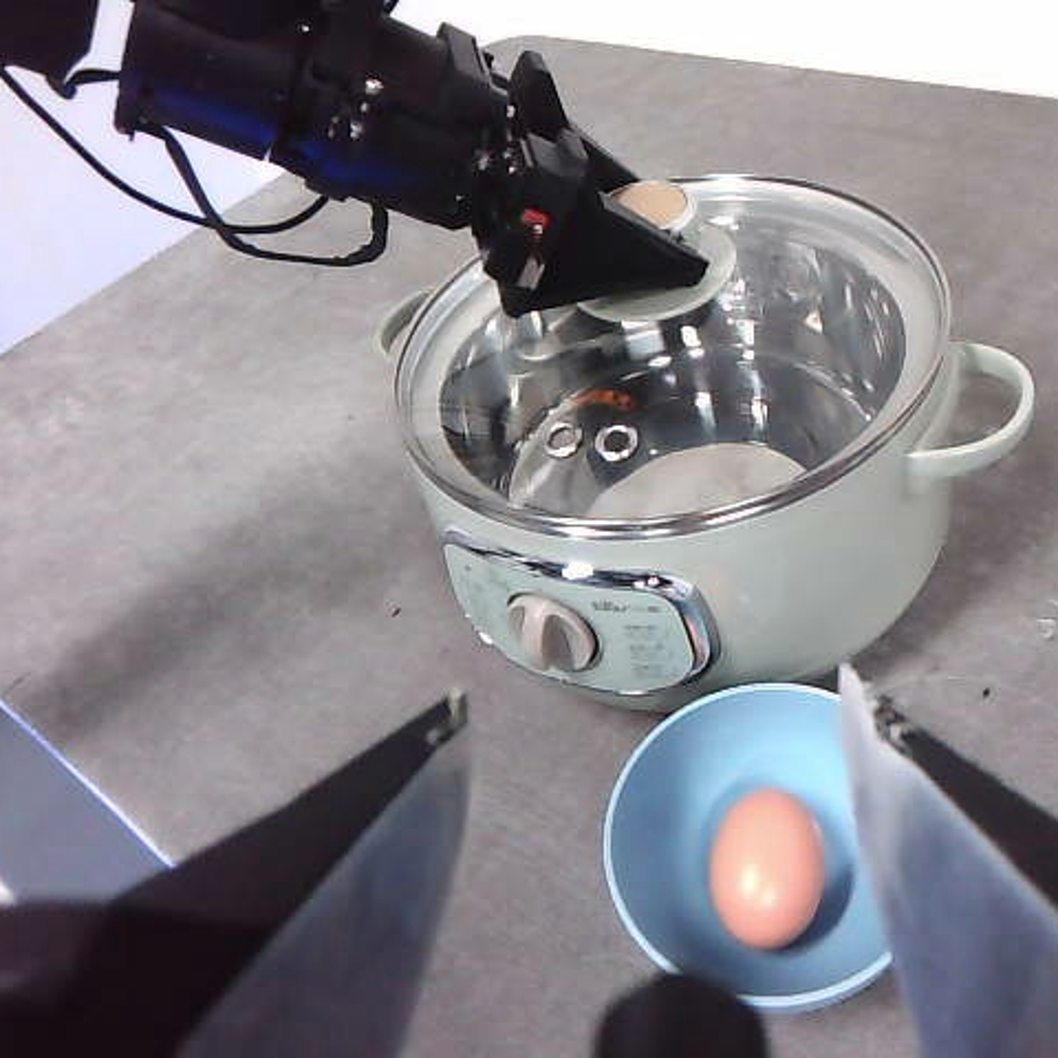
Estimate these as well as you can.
the brown egg est. width: 0.044 m
distance camera to the plate: 0.389 m
